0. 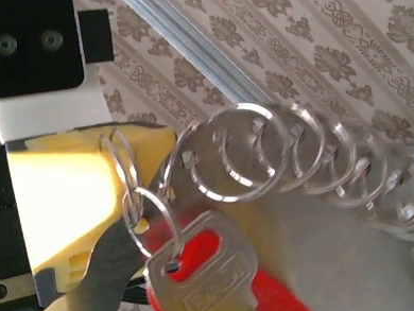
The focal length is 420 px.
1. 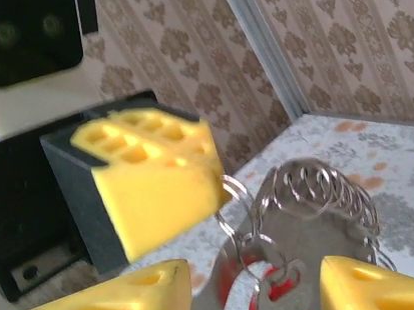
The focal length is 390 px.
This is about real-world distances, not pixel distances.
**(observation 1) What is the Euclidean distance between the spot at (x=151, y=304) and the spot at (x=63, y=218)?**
about 5 in

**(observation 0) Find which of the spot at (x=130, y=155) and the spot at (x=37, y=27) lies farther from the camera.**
the spot at (x=37, y=27)

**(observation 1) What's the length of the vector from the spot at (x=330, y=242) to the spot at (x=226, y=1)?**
about 31 in

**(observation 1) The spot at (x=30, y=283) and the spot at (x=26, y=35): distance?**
about 4 in

